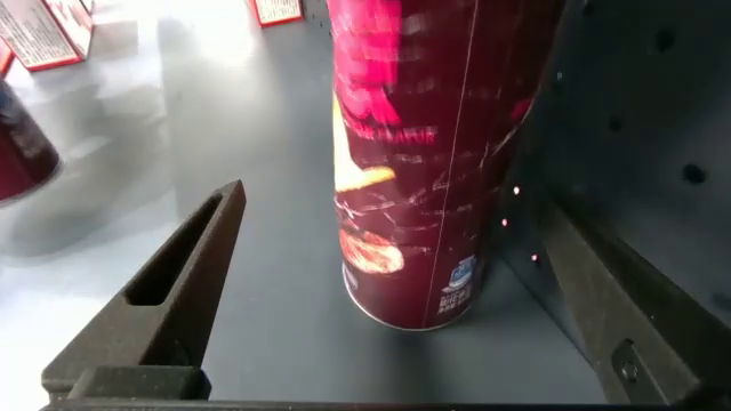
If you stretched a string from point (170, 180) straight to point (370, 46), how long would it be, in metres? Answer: 0.208 metres
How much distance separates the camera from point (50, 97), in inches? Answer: 12.7 inches
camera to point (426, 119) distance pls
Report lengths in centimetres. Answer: 8.6 centimetres
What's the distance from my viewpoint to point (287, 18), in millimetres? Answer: 386 millimetres
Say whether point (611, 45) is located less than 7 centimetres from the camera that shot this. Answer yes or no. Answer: No
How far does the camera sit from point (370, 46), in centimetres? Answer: 7.7 centimetres
